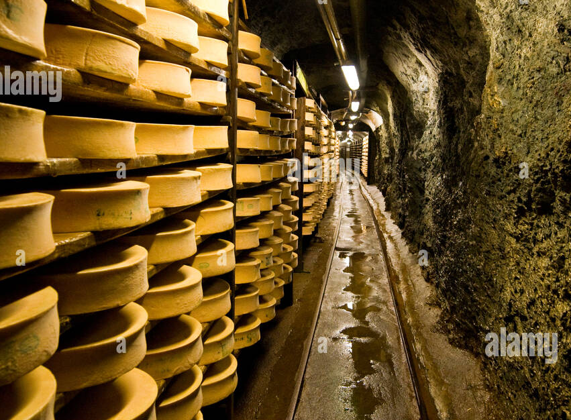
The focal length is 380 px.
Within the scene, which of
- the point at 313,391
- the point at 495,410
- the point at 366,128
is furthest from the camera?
the point at 366,128

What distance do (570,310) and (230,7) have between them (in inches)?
126

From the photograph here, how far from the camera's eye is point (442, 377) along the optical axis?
3.74 m

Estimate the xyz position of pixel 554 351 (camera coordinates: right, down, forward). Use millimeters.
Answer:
(1765, 923, 2307)

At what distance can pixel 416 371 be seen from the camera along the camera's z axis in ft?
13.5

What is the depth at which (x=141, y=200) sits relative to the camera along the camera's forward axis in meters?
1.62

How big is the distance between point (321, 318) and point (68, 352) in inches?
177

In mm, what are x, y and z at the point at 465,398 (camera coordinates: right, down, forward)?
(1666, 1729, 3327)

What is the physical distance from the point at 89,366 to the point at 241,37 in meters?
2.65

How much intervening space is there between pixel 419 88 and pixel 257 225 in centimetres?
542

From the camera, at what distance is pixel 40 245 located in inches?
45.5

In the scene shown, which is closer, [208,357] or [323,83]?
[208,357]

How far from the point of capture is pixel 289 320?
17.1 ft

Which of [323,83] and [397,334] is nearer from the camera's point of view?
[397,334]

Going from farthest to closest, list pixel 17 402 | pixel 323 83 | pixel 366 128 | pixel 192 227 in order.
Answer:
pixel 366 128 → pixel 323 83 → pixel 192 227 → pixel 17 402

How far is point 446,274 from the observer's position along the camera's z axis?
16.2ft

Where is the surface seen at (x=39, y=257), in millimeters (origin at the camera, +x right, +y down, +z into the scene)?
(-694, 135, 1160)

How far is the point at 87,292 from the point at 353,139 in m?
43.4

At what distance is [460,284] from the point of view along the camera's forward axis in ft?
14.1

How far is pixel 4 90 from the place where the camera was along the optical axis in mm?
1176

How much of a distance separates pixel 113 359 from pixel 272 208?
2996mm

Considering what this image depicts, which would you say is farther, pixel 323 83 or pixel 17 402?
pixel 323 83

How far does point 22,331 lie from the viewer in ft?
3.48
